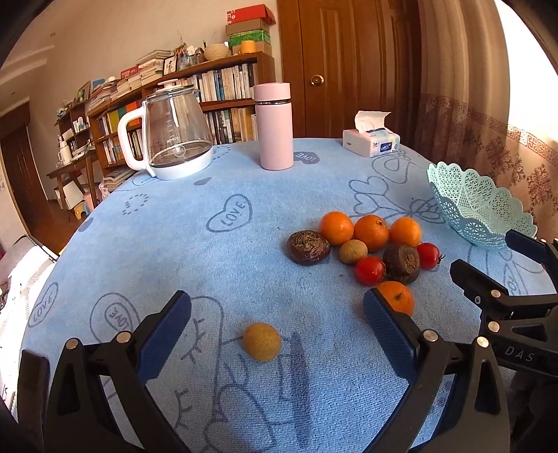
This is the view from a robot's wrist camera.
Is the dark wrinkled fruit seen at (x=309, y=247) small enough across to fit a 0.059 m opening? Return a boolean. true
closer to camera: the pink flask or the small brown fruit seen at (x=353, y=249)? the small brown fruit
